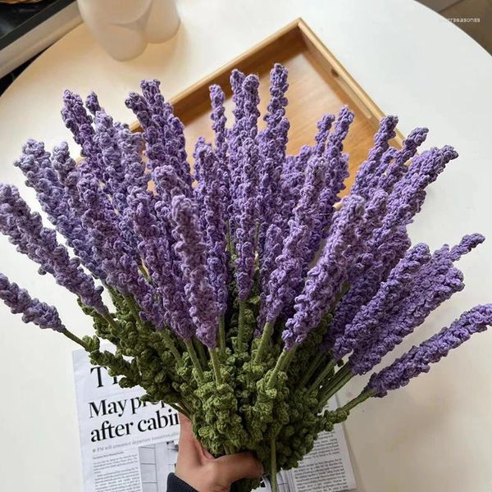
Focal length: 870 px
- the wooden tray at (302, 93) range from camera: 110.2 cm.
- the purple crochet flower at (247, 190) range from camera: 68.1 cm.
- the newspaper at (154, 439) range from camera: 92.1 cm.
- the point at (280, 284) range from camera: 65.7 cm.
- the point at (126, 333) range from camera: 72.0 cm.
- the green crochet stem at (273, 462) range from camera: 73.0 cm.
